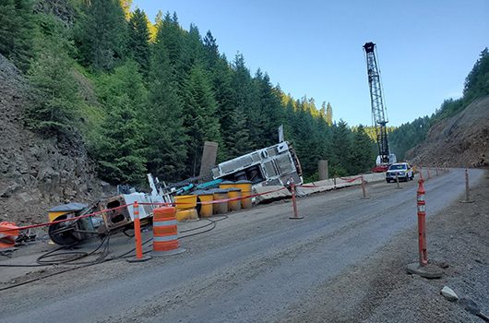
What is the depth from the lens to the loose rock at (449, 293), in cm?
459.8
